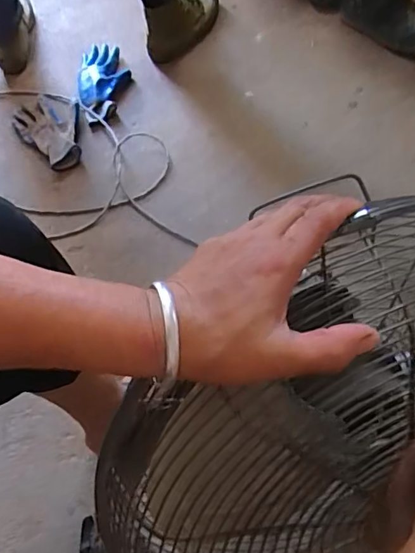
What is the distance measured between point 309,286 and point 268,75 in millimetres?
854

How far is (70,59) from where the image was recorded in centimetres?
119.6

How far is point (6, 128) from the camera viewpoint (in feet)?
3.653

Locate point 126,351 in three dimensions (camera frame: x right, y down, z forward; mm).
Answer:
(-44, 41, 272)

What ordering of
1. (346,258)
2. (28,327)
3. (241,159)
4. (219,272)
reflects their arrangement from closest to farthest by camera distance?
(28,327), (219,272), (346,258), (241,159)

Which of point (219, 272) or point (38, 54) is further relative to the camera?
point (38, 54)

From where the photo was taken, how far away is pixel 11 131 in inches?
43.68

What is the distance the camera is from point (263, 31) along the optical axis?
1222mm

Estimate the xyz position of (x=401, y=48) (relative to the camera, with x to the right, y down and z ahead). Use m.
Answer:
(0.430, -0.502, 1.138)

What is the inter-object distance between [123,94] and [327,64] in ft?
1.488

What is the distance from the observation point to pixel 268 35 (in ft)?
3.997

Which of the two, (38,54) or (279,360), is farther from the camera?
(38,54)

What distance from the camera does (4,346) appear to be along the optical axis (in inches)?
10.62

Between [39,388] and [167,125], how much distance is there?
0.716 metres

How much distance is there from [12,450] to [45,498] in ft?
0.311

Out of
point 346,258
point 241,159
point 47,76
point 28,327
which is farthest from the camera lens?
point 47,76

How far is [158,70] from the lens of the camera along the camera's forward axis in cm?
117.0

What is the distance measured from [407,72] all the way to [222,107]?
0.413m

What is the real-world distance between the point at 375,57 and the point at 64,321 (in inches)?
44.03

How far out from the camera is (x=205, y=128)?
1.090m

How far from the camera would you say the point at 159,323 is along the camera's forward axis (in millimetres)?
282

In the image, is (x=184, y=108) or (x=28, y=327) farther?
(x=184, y=108)

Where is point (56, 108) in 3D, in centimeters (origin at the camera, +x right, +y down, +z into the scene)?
(-32.2, -35.8, 111.2)
